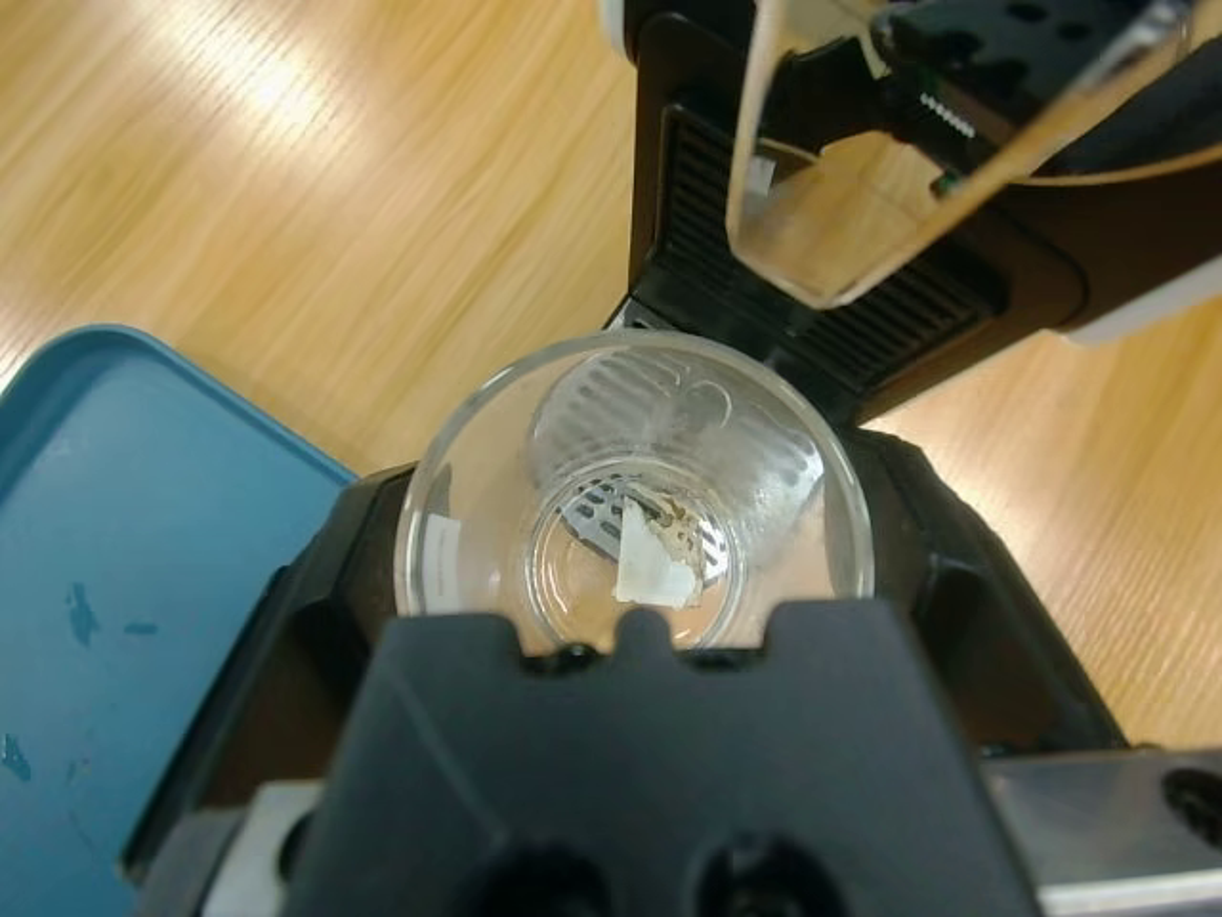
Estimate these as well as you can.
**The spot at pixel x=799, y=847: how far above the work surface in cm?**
15.9 cm.

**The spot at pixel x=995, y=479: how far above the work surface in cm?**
0.0 cm.

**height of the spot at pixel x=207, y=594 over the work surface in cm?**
0.0 cm.

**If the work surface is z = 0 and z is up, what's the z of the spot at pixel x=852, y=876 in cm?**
16.0 cm.

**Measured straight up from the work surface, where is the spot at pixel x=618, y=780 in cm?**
15.5 cm.

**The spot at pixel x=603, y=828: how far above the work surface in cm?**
15.7 cm.

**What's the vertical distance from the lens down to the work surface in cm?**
20.2 cm.

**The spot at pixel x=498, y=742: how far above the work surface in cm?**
15.2 cm.

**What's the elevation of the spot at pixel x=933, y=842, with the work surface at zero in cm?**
16.0 cm.

